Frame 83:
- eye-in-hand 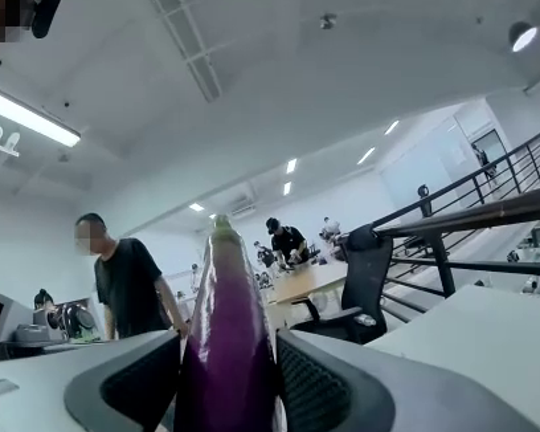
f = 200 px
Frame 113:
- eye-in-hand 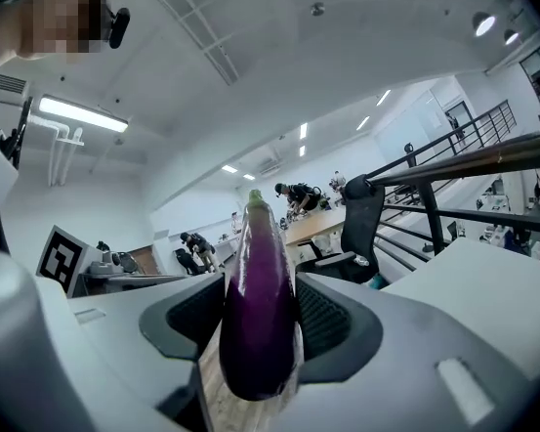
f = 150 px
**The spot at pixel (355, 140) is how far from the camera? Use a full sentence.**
Relative to the camera, the spot at pixel (355, 140) sits at a depth of 5.18 metres.

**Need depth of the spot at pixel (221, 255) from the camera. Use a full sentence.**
In camera coordinates, the spot at pixel (221, 255) has a depth of 5.00 metres.

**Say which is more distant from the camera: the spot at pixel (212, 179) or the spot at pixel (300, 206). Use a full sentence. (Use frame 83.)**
Of the spot at pixel (212, 179) and the spot at pixel (300, 206), the one with the larger depth is the spot at pixel (300, 206).

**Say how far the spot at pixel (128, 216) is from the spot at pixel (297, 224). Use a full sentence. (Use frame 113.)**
The actual distance between the spot at pixel (128, 216) and the spot at pixel (297, 224) is close to 3.26 metres.

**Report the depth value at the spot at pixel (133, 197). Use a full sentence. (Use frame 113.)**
The spot at pixel (133, 197) is at a depth of 2.41 metres.

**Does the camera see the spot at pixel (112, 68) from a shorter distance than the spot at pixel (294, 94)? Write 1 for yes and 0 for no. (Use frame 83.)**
1

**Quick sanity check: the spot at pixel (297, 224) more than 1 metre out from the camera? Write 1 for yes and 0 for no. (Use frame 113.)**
1

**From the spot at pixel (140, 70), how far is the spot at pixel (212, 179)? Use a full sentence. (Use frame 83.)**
The vector from the spot at pixel (140, 70) to the spot at pixel (212, 179) has a length of 1.55 metres.

